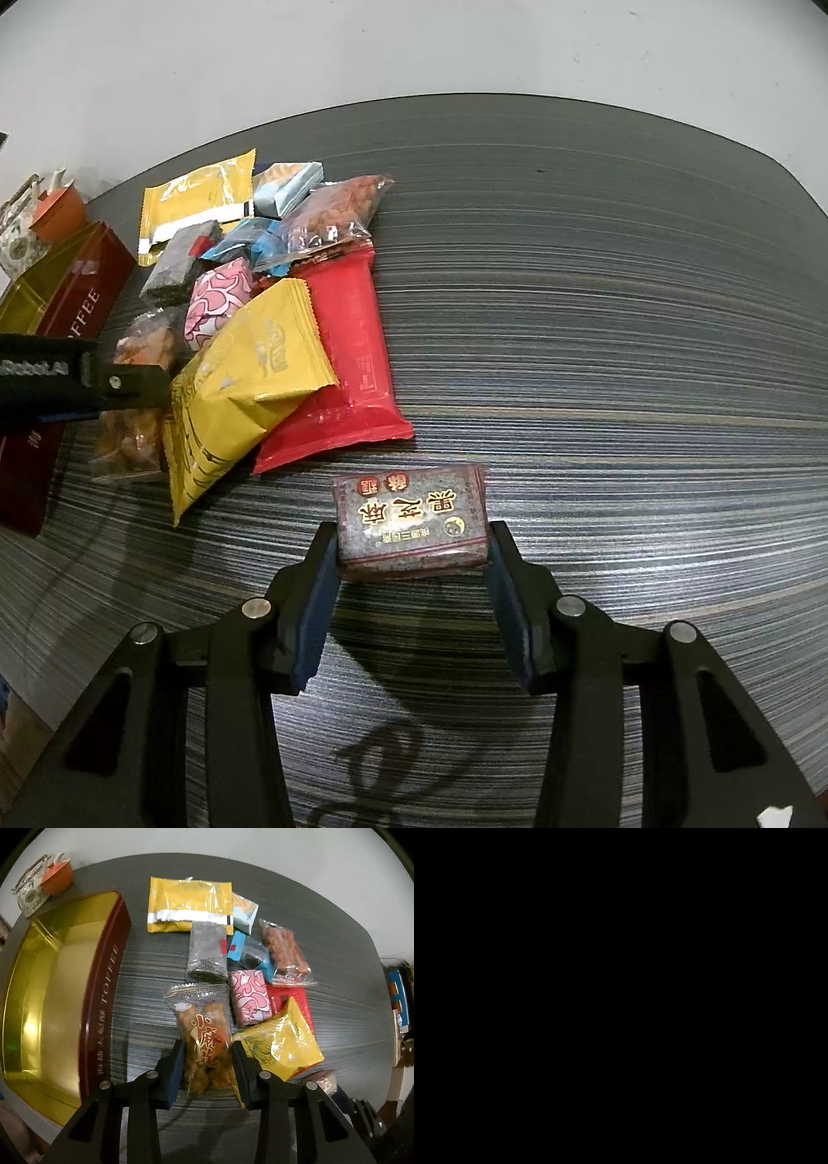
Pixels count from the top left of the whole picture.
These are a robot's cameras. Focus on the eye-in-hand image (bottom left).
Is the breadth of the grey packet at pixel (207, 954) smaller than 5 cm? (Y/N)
Y
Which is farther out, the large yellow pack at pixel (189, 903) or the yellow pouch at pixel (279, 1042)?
the large yellow pack
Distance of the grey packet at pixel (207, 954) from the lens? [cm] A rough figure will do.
about 14 cm
